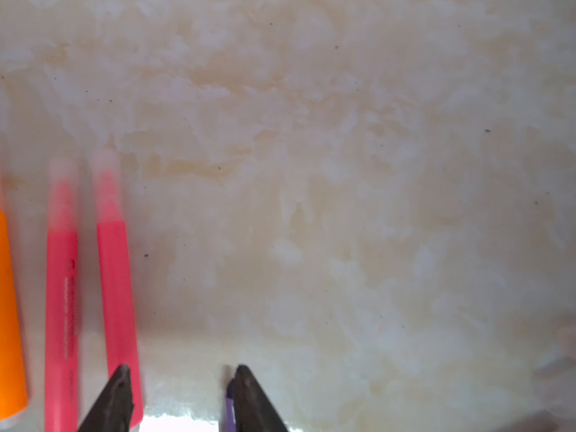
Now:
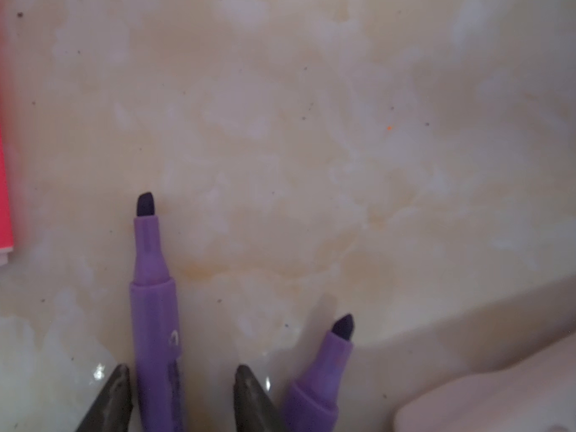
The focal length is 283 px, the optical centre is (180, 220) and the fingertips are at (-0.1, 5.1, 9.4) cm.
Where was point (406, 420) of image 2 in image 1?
out of view
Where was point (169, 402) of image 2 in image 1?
out of view
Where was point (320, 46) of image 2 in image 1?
[334, 277]
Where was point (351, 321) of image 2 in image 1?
out of view
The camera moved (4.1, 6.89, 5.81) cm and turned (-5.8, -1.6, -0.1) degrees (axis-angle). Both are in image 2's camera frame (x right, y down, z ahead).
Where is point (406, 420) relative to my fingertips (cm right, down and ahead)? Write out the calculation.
Same point in image 1: out of view, so can't triangulate
Estimated depth: about 8.9 cm
Right of the camera: about 7.2 cm
Down from the camera: about 5.9 cm
Offset = (right, down, depth) - fingertips = (7.2, 5.9, 8.9) - (-0.1, 5.1, 9.4) = (7.3, 0.8, -0.5) cm
Between the fingers? no
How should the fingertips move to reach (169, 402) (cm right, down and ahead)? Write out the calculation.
Same point in image 1: out of view, so can't triangulate
Estimated depth: about 8.6 cm
Right of the camera: about -0.3 cm
Down from the camera: about 5.2 cm
Offset = (right, down, depth) - fingertips = (-0.3, 5.2, 8.6) - (-0.1, 5.1, 9.4) = (-0.2, 0.1, -0.8) cm
Between the fingers? yes
